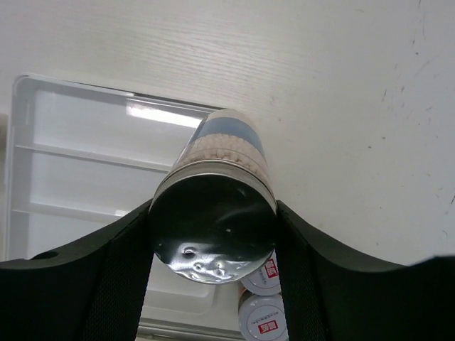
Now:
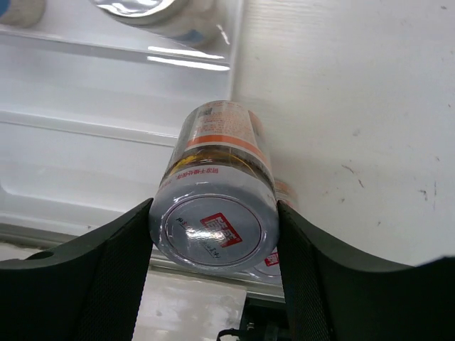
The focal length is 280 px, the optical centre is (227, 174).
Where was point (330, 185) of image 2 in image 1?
hidden
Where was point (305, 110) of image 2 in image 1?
hidden
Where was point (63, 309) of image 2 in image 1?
on the gripper
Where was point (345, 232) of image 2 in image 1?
hidden
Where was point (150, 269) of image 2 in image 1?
[152, 338]
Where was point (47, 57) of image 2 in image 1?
[89, 166]
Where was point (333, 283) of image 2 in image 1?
on the gripper
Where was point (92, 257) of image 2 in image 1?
on the gripper
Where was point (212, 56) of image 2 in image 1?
hidden
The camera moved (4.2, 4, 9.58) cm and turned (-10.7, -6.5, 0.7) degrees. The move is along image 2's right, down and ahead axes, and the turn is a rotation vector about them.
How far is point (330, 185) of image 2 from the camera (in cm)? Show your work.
Same point in image 1: hidden, so can't triangulate
Estimated depth ≈ 30.3 cm
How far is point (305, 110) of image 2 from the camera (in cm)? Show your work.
Same point in image 1: hidden, so can't triangulate
Estimated depth ≈ 27.9 cm
